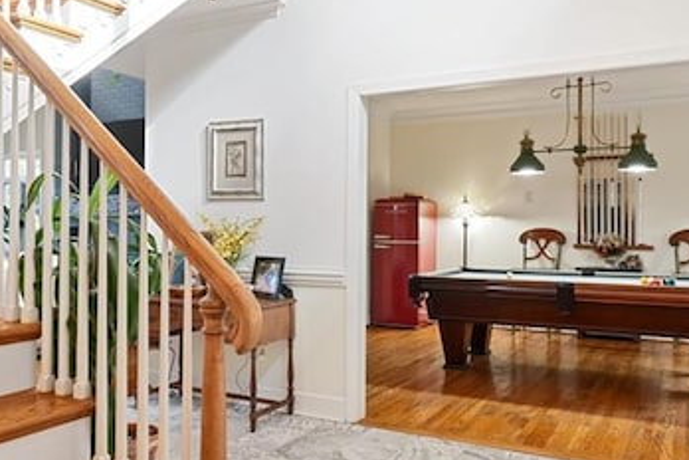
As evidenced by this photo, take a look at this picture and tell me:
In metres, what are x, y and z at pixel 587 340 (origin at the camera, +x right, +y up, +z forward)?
(2.58, -1.17, 6.59)

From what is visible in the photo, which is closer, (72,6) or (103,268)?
(103,268)

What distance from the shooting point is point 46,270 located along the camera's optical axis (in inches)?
71.6

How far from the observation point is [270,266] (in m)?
3.98

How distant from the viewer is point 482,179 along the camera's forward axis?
7.56 meters

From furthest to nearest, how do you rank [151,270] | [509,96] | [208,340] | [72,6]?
[509,96] → [72,6] → [151,270] → [208,340]

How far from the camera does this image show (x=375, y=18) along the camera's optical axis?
151 inches

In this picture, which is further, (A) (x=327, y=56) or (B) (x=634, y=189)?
(B) (x=634, y=189)

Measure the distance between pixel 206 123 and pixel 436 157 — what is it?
13.5ft

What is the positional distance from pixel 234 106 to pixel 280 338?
1.65 meters

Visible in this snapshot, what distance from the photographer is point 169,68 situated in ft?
14.9

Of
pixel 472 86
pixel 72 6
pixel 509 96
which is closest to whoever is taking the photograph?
pixel 72 6

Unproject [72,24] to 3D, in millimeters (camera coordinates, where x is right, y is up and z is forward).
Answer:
(-1265, 952, 2802)

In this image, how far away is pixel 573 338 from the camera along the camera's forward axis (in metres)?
6.70

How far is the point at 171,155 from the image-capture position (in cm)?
456

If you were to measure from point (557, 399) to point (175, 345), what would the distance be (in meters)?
2.75

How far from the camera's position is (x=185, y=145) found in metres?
4.50

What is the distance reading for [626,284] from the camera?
177 inches

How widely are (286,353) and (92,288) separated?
7.39 ft

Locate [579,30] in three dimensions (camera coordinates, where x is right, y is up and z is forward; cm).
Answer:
(127, 108, 332)

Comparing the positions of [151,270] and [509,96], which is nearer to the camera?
[151,270]

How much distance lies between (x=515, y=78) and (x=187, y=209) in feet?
8.16

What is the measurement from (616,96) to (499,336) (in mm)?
2865
